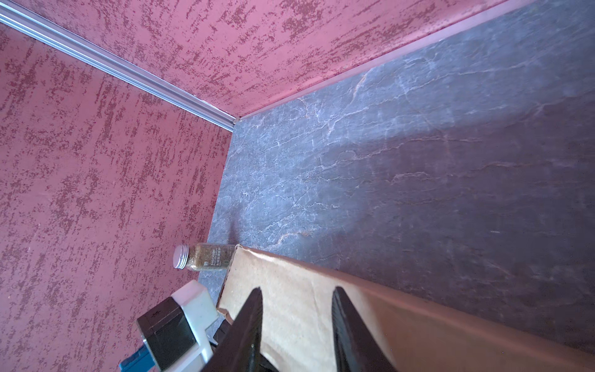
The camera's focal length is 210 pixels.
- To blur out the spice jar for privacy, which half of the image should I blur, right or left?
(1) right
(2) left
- 2
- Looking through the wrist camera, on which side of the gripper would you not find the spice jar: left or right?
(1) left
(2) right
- 2
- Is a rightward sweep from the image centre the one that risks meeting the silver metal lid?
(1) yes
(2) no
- 2
